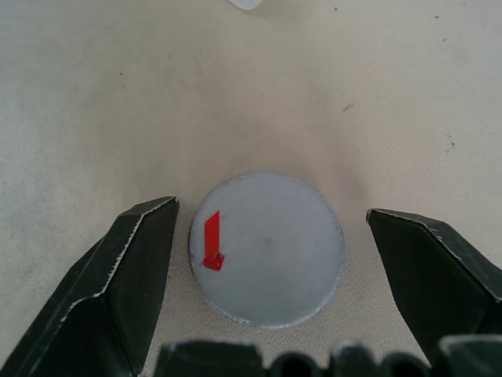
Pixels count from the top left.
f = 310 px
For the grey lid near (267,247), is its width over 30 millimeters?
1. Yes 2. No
1

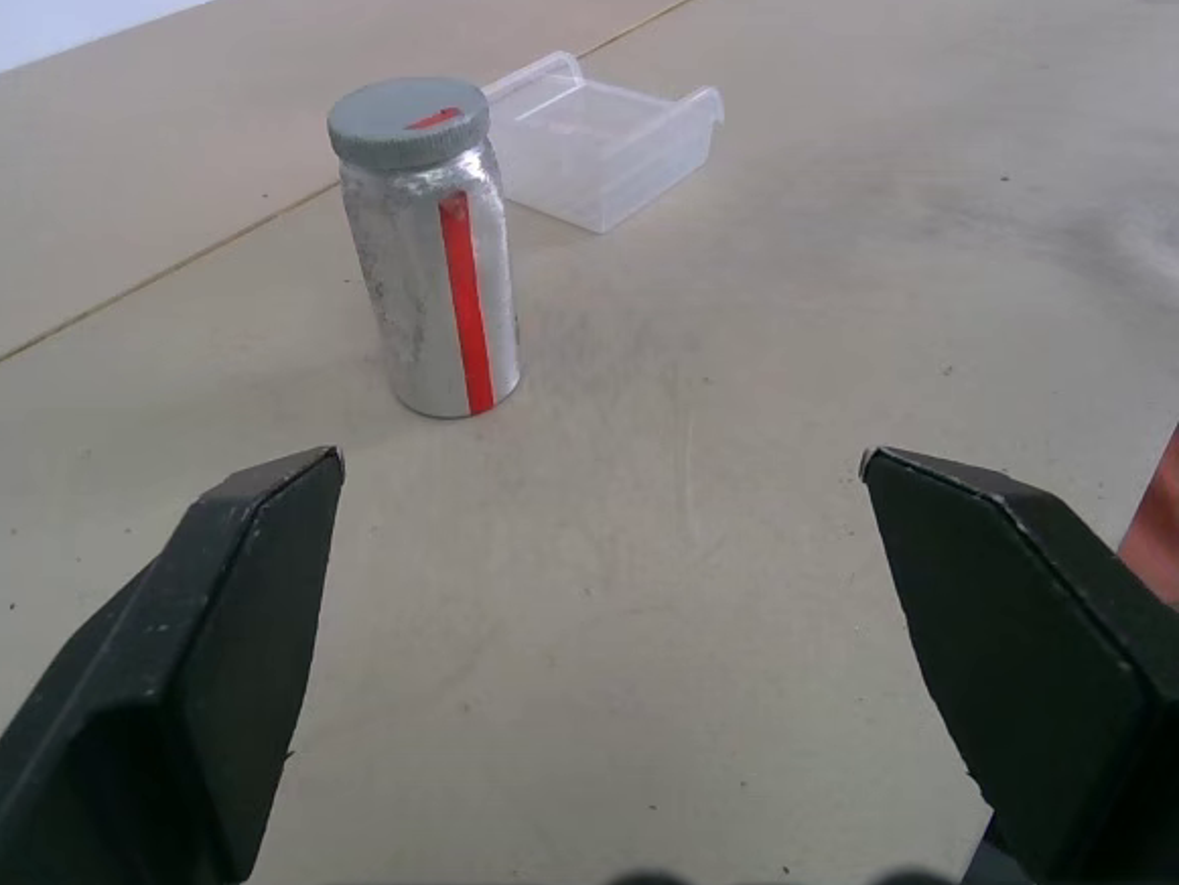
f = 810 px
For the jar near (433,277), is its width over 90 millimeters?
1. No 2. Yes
1

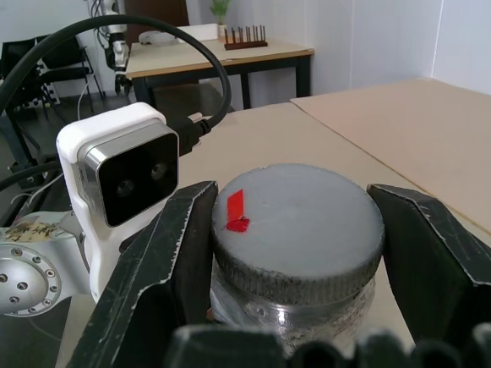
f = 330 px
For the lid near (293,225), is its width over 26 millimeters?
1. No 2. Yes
2

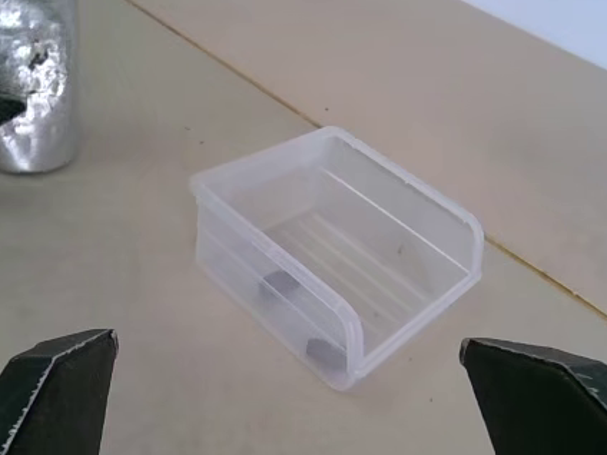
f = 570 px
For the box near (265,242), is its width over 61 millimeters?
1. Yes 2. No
1

